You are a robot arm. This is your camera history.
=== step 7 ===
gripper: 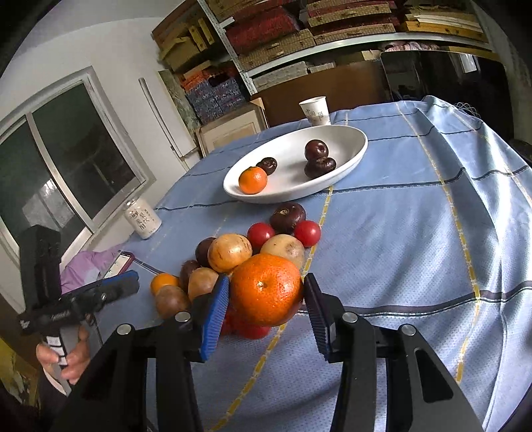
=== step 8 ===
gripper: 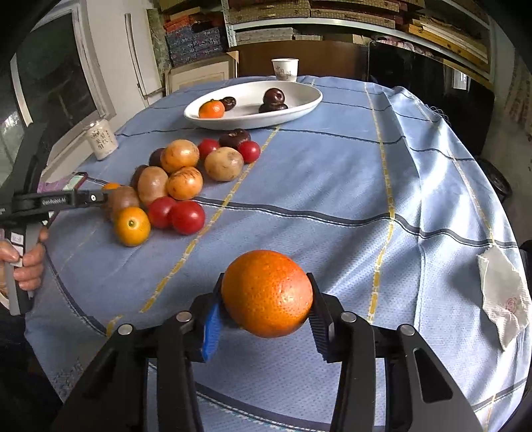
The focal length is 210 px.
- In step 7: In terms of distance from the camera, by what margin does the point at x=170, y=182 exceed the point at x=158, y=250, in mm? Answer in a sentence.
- Depth difference is 1110 mm.
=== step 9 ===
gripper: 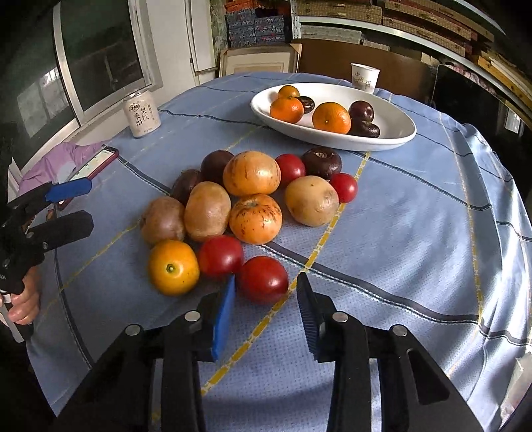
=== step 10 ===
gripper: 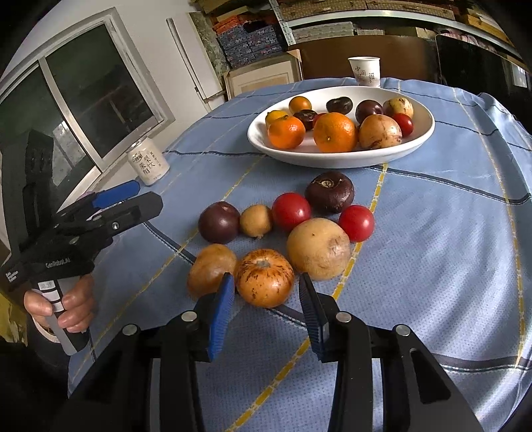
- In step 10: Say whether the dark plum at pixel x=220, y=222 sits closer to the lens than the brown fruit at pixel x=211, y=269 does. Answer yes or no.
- No
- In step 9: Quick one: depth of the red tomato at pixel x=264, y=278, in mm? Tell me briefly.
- 112 mm, roughly.
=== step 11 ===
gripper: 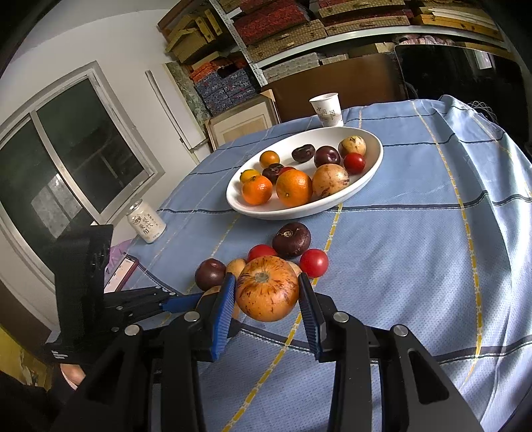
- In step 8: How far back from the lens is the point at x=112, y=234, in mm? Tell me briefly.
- About 183 mm from the camera.
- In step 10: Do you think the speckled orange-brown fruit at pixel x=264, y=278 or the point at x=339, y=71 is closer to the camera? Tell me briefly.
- The speckled orange-brown fruit at pixel x=264, y=278, I think.
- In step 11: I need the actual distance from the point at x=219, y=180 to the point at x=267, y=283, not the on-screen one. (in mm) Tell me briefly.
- About 432 mm, straight-line.
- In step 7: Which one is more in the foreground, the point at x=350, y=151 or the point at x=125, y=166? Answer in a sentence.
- The point at x=350, y=151 is nearer.
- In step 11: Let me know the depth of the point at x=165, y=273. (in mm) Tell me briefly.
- 303 mm from the camera.
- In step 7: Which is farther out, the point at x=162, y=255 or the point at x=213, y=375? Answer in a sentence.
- That would be the point at x=162, y=255.
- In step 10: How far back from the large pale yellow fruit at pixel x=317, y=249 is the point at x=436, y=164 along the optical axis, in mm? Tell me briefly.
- About 36 mm.
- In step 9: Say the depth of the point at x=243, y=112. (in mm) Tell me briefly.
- Maybe 326 mm.
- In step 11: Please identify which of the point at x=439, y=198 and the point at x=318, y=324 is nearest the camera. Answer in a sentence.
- I'd say the point at x=318, y=324.
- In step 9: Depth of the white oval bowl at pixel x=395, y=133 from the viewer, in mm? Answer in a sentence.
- I'd say 240 mm.
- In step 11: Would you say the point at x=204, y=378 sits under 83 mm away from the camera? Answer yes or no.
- No
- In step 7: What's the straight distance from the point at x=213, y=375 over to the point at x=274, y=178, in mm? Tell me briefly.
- About 301 mm, straight-line.
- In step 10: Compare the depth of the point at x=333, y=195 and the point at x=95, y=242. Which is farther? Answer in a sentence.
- The point at x=333, y=195 is further away.
